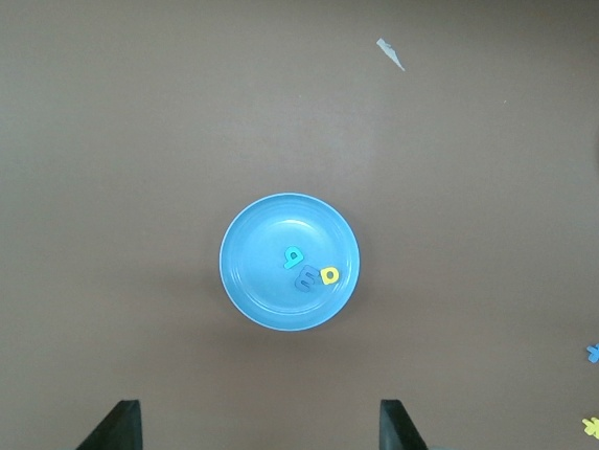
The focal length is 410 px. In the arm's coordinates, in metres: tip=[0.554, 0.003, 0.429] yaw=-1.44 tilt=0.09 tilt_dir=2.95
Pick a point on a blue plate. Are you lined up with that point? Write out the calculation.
Blue plate: pixel (290, 248)
Where the gripper would land: (288, 247)
Offset right in the picture ≈ 0.002 m
Offset up in the picture ≈ 0.000 m
Picture right, in the arm's axes = (cos(yaw), sin(yaw)) = (cos(-1.44), sin(-1.44)) = (0.130, -0.991)
Picture up, in the arm's axes = (-sin(yaw), cos(yaw)) = (0.991, 0.130)
Move = offset right × picture right + offset up × picture up = 0.002 × (0.130, -0.991) + 0.000 × (0.991, 0.130) = (0.000, -0.002) m
New position = tip + move = (0.554, 0.003) + (0.000, -0.002) = (0.554, 0.001) m
Length of the move = √(0.000² + (-0.002)²) = 0.002 m
Lined up (within 0.02 m)? 0.002 < 0.02, so yes
